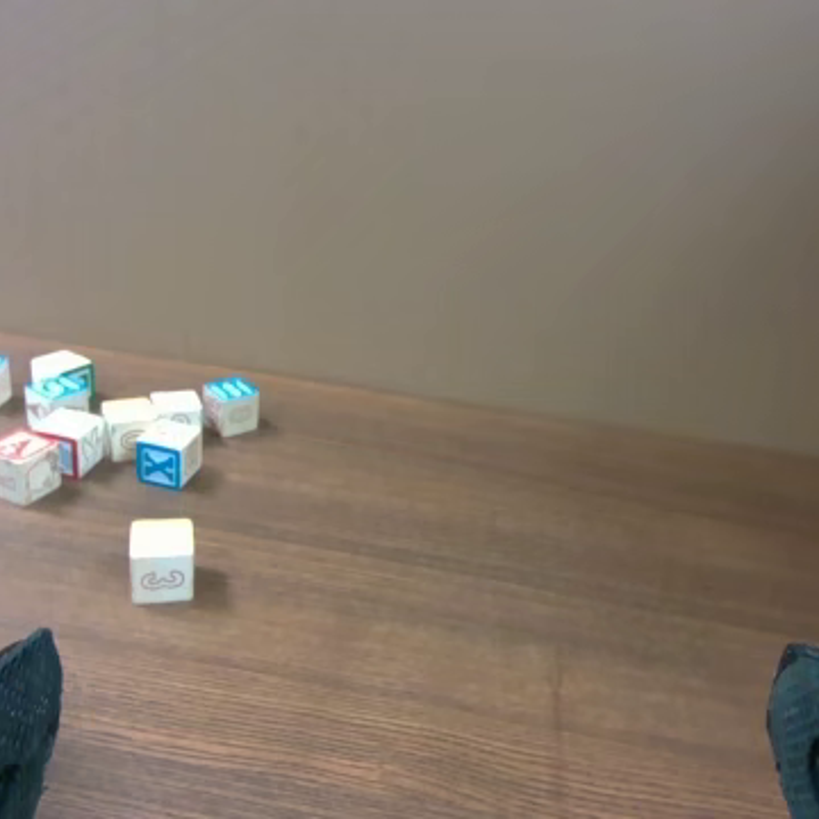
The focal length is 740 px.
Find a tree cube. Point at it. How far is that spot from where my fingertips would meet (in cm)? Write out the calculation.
Where the fingertips would meet: at (414, 678), depth ≈ 9.5 cm
Tree cube: at (21, 456), depth ≈ 42.0 cm
Ahead = object depth - fingertip depth = 42.0 - 9.5 = 32.5 cm
Right of the fingertips ≈ -22.6 cm
Down from the fingertips ≈ -0.7 cm
Distance = √(ahead² + right² + down²) = √(32.5² + (-22.6)² + (-0.7)²) = 39.6 cm
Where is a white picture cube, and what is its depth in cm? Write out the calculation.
Position in the image: (162, 538)
Opposite edges: (161, 519), (161, 601)
Apparent size = 601 - 519 = 82 px
Actual size ≈ 4.0 cm
Depth = focal length · actual size / apparent size = 740 · 4.0 / 82 = 36.1 cm
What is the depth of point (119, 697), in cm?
31.4
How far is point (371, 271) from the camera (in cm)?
60.3
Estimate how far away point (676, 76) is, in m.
0.528
